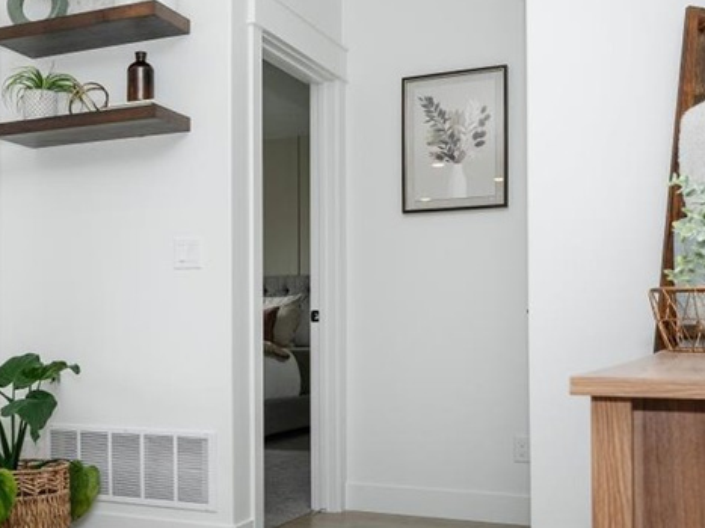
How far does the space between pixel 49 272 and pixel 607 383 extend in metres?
3.18

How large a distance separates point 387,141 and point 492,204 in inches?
23.2

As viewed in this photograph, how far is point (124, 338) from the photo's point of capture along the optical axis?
3564mm

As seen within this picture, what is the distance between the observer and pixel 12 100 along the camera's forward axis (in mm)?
3718

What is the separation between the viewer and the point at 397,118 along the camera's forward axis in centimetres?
439

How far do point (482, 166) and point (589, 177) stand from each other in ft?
4.37

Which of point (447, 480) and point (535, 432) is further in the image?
point (447, 480)

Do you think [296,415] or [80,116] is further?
[296,415]

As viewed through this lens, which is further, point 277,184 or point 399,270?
point 277,184

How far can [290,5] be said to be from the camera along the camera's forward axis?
13.1 feet

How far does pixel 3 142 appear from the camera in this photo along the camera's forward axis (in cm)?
381

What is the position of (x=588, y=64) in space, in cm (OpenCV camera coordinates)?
(69, -58, 294)

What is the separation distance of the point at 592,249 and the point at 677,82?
20.4 inches

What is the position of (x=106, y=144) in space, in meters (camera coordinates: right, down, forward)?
(-0.98, -0.47, 3.67)

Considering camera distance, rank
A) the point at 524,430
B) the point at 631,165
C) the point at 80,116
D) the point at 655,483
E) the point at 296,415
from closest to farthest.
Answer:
the point at 655,483
the point at 631,165
the point at 80,116
the point at 524,430
the point at 296,415

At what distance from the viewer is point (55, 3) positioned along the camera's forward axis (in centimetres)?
362

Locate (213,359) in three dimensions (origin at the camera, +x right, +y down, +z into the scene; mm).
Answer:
(-519, 358, 3427)

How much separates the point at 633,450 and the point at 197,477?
273 centimetres

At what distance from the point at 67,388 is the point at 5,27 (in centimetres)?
145

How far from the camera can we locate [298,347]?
707 cm

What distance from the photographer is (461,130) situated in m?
4.25

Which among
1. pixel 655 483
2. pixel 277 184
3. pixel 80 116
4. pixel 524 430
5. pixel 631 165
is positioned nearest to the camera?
pixel 655 483

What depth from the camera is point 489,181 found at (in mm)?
4193
